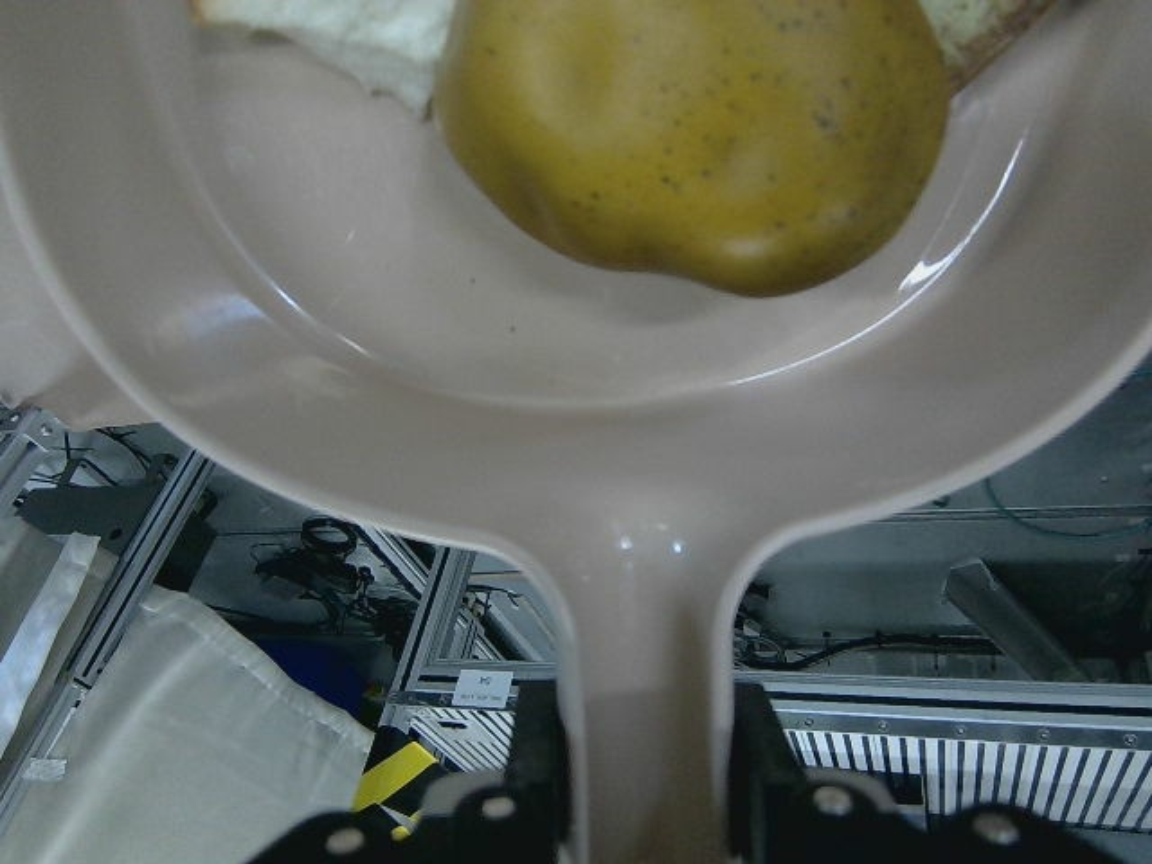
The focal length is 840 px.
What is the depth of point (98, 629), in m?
1.367
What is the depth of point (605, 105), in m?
0.171
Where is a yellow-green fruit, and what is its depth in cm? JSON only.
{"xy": [738, 144], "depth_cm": 15.9}
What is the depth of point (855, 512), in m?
0.147
